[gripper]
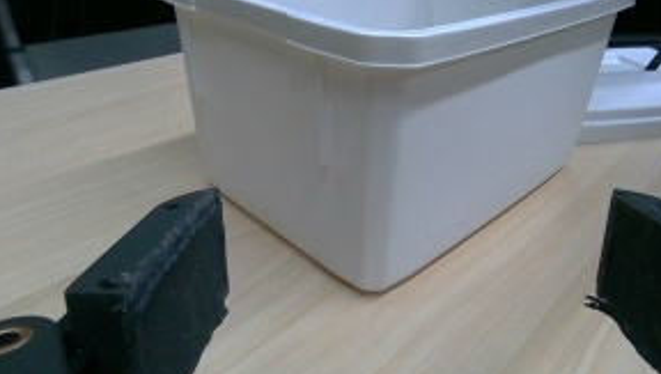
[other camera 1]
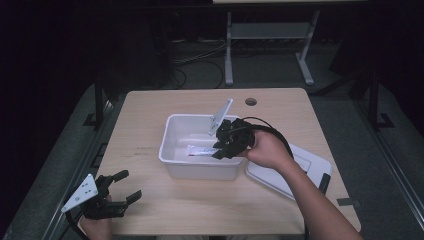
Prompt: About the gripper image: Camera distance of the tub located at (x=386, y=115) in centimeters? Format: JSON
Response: {"value_cm": 19.5}

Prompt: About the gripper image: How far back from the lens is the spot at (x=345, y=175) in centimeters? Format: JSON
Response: {"value_cm": 22.0}

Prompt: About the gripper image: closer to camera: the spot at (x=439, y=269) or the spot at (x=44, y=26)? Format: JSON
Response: {"value": "spot at (x=439, y=269)"}

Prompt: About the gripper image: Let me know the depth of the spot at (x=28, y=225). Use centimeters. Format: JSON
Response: {"value_cm": 29.6}

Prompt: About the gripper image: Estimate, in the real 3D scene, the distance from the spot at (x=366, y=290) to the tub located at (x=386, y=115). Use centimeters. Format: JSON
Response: {"value_cm": 9.6}

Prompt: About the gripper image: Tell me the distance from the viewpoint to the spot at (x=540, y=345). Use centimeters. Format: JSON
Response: {"value_cm": 21.7}

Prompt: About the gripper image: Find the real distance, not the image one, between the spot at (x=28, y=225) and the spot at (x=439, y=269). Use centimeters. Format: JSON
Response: {"value_cm": 23.4}

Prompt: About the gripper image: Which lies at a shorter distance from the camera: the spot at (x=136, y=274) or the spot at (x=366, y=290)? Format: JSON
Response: {"value": "spot at (x=136, y=274)"}

